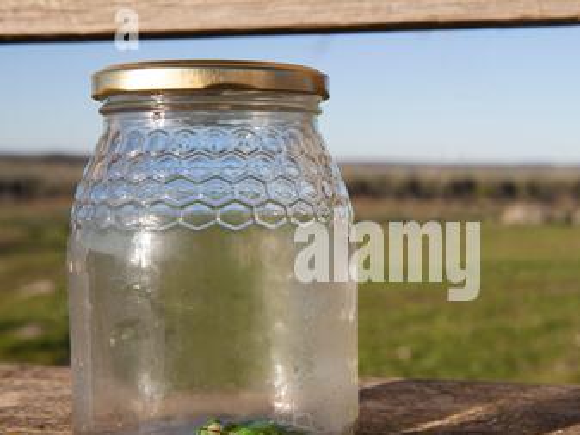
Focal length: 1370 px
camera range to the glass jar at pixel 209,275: 20 inches
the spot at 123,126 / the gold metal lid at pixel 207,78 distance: 2 inches
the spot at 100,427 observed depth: 20 inches
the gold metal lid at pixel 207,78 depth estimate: 18 inches
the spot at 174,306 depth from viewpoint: 20 inches
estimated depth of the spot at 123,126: 20 inches
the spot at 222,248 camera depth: 20 inches
